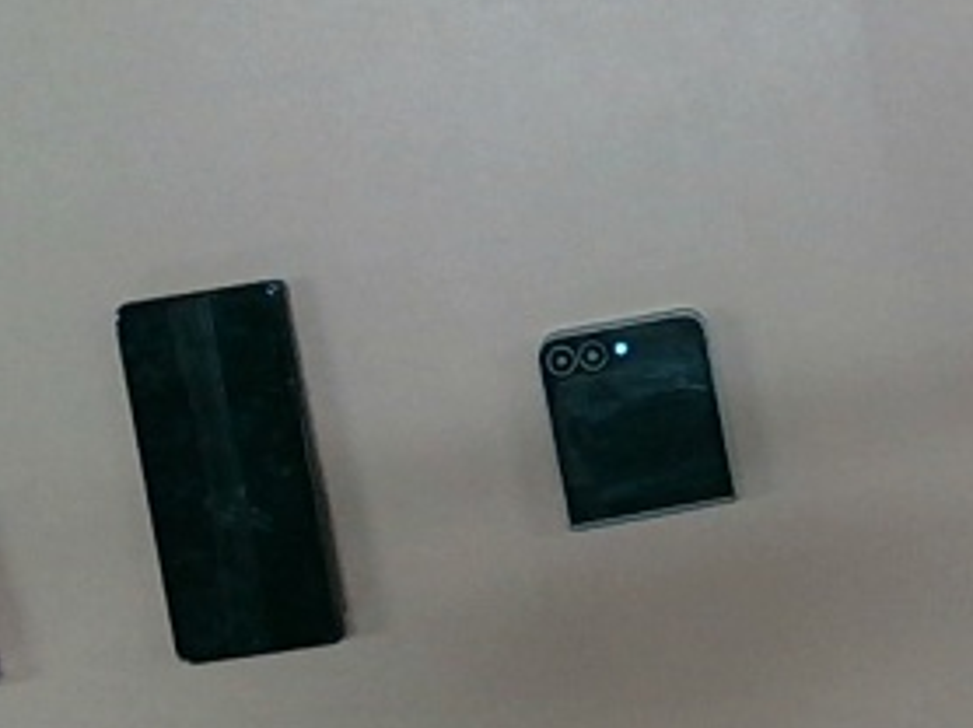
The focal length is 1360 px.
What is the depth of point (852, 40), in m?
0.57
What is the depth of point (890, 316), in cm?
58.2
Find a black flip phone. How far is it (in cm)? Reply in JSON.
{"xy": [211, 358], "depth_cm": 56.9}
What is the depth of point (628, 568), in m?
0.59
